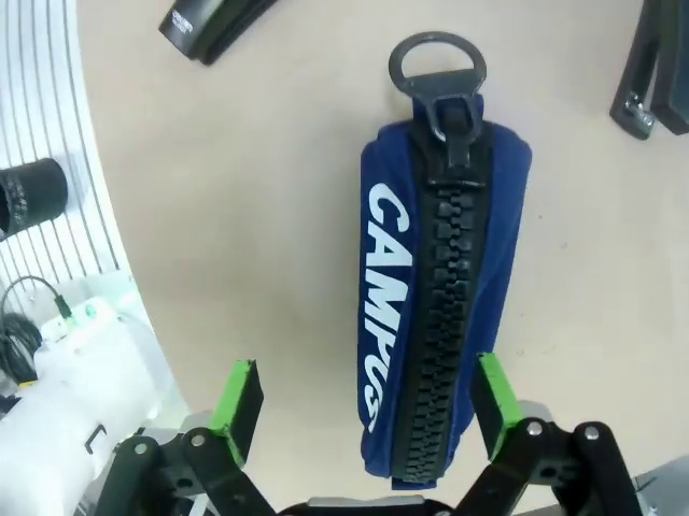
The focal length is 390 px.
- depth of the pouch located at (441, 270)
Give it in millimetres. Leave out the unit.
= 139
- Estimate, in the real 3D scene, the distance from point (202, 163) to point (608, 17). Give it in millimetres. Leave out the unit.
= 277
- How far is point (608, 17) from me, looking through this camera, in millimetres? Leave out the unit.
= 169
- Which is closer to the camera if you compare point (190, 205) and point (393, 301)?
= point (393, 301)
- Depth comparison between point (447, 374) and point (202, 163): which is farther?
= point (202, 163)
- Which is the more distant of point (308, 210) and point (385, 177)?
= point (308, 210)
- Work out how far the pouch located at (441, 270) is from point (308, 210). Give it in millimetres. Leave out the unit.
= 111
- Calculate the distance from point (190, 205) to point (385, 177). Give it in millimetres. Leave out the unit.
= 136
